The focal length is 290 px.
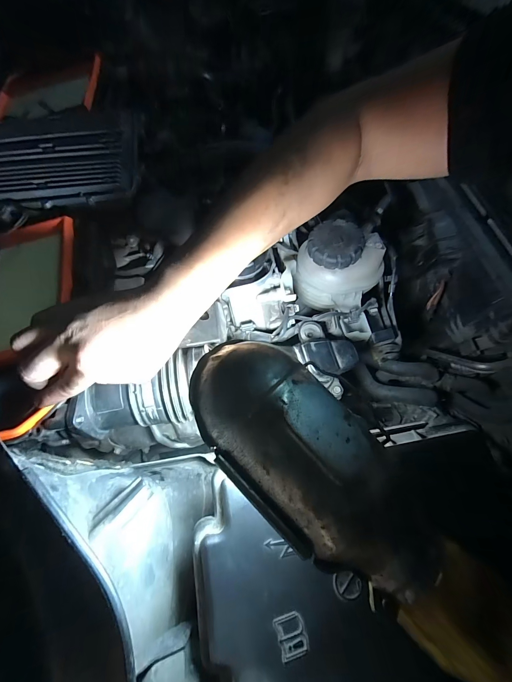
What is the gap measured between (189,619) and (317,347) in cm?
26.3

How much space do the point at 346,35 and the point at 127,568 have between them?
98.4 centimetres

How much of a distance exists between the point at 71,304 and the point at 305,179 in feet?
0.76

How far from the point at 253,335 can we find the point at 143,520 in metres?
0.21

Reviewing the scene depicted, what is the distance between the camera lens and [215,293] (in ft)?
0.88

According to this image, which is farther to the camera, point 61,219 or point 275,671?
point 61,219

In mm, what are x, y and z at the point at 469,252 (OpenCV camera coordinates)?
(327, -135, 437)

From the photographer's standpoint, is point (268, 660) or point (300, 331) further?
point (300, 331)

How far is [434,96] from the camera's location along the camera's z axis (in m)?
0.22

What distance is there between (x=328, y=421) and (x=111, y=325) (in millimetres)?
175

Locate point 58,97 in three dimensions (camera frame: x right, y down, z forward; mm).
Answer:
(-360, -444, 521)

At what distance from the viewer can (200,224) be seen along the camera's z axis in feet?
1.17

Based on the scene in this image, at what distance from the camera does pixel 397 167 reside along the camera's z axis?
0.858 feet

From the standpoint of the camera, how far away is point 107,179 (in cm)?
35.0

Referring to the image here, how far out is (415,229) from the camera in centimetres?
48.6

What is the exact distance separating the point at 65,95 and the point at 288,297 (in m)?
0.58

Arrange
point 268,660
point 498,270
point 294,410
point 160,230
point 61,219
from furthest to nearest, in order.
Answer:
1. point 498,270
2. point 160,230
3. point 61,219
4. point 268,660
5. point 294,410

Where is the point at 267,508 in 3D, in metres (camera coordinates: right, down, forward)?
(0.006, 0.087, 0.149)

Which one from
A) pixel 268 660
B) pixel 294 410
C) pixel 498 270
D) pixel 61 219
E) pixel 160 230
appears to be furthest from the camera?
pixel 498 270

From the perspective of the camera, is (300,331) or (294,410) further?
(300,331)

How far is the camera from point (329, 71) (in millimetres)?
672

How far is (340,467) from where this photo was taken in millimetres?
142

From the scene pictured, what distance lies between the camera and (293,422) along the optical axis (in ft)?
0.48
